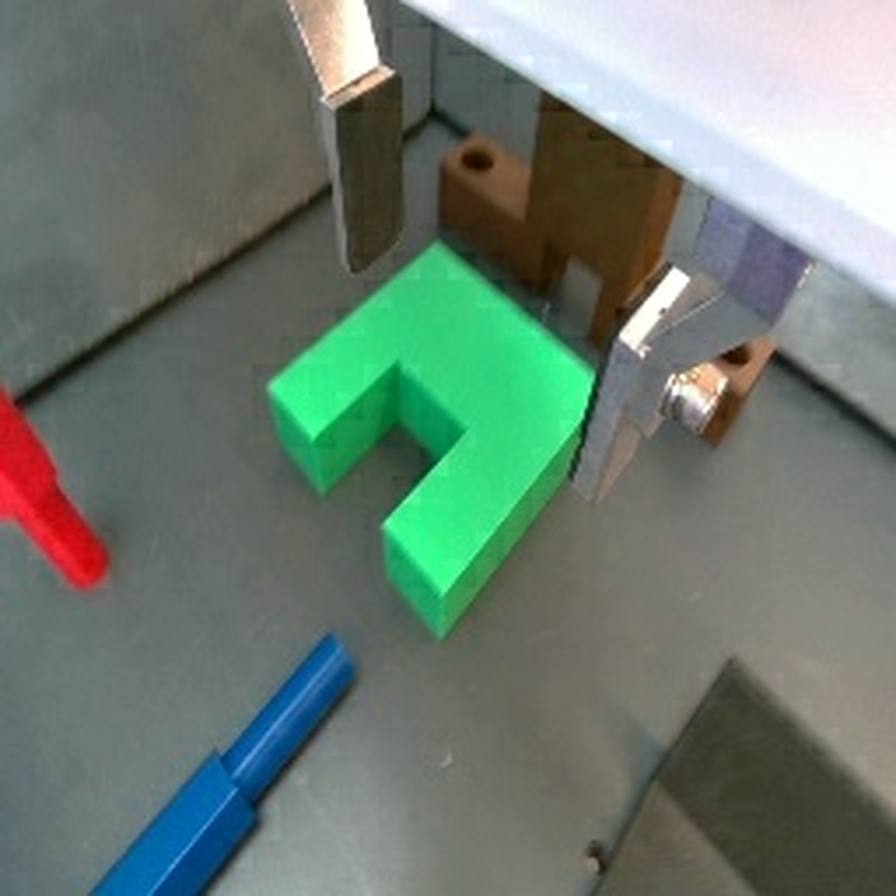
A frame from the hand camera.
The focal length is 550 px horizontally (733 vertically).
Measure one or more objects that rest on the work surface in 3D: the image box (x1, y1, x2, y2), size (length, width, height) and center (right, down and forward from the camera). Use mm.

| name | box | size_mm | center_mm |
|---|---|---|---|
| green U-shaped block | [270, 245, 595, 637] | [102, 101, 30] | [-4, -7, 235] |

